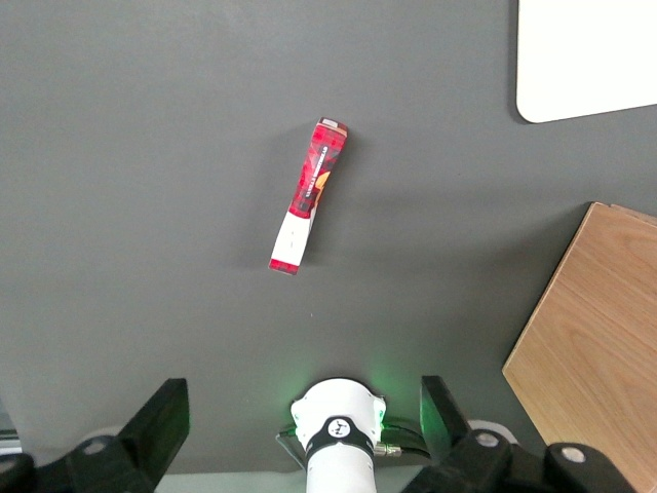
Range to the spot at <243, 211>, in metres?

around 0.644 m

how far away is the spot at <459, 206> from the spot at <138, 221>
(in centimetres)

around 52.4 cm

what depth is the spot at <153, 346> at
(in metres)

around 0.750 m

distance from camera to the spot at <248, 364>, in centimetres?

around 76.7 cm

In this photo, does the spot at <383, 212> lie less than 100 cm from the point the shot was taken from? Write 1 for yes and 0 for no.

1

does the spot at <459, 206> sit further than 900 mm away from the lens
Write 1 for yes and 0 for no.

0

